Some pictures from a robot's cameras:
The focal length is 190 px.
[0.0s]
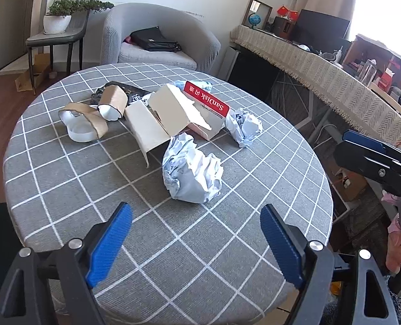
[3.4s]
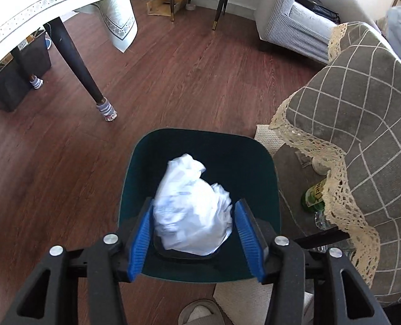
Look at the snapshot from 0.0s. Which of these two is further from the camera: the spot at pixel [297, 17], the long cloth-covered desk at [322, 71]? The spot at pixel [297, 17].
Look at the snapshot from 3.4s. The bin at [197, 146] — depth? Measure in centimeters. 33.7 cm.
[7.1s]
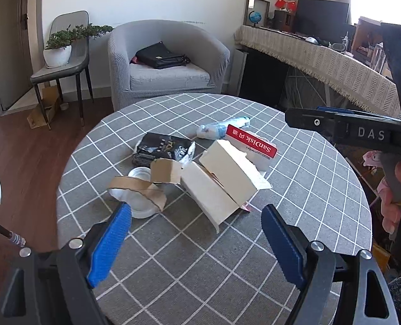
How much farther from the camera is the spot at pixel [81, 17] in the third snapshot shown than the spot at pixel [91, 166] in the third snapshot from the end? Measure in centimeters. 78.0 cm.
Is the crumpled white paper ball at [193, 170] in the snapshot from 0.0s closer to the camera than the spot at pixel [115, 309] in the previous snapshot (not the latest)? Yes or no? No.
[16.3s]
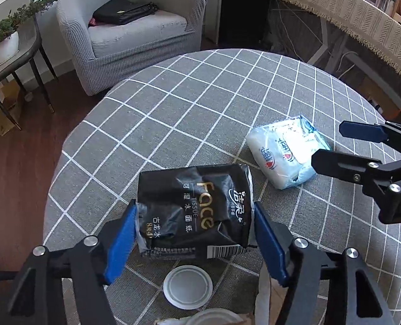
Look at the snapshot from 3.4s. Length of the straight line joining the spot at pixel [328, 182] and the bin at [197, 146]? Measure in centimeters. 22.2 cm.
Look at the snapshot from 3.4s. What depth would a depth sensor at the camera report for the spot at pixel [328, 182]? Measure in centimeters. 18.3 cm.
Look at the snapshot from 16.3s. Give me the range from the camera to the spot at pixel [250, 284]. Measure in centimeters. 11.2 cm.
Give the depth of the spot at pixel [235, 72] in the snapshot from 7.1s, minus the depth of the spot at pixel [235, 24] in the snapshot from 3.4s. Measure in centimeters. 42.3 cm.
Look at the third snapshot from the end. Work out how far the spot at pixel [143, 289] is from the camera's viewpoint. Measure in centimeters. 41.3 cm.
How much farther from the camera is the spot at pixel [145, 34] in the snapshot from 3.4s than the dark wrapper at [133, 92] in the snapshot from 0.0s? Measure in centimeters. 67.4 cm.
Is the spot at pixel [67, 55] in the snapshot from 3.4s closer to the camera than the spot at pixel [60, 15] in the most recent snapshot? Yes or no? Yes.
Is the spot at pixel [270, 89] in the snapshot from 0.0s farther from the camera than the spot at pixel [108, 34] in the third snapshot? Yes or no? Yes.
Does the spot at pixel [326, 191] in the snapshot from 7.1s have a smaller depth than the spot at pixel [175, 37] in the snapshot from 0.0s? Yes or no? Yes.
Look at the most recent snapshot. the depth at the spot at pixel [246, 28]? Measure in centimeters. 122.6 cm.
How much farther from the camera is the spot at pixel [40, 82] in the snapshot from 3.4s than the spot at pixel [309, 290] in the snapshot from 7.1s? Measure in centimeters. 58.6 cm.
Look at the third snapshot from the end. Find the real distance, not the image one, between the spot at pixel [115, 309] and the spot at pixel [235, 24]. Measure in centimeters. 153.9 cm.
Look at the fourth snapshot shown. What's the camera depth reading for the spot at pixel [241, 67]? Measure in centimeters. 24.1 cm.
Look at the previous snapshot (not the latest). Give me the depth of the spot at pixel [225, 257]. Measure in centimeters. 16.9 cm.
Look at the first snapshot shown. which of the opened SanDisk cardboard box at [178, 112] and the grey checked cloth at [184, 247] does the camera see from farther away The opened SanDisk cardboard box.
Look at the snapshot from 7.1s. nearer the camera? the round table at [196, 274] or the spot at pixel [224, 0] The round table at [196, 274].
